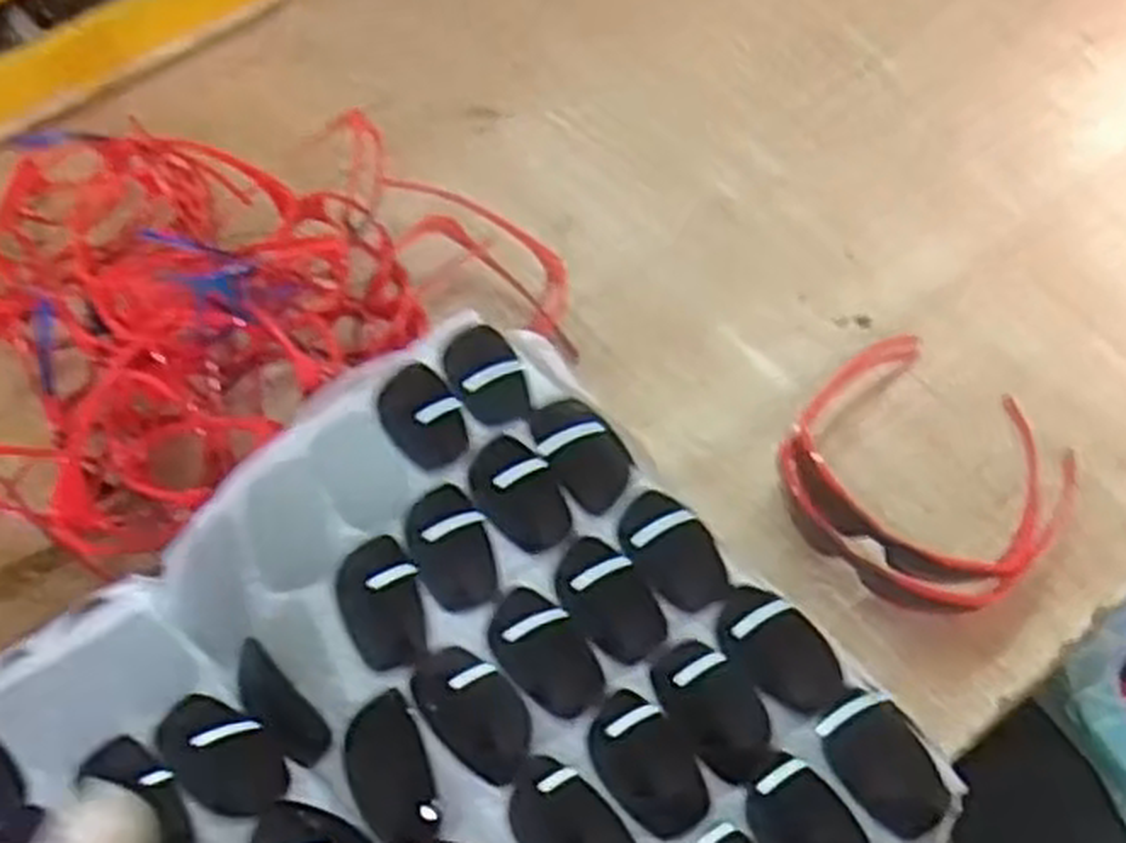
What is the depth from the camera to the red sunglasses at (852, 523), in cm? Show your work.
Opposite edges: (812, 397), (1032, 566)
Actual size parallel to the image plane ~ 14.2 cm
Apparent size = sqrt((1032 - 812)**2 + (566 - 397)**2) = 277 px
Focal length ~ 1070 px
Depth = focal length * actual size / apparent size = 1070 * 14.2 / 277 = 54.9 cm
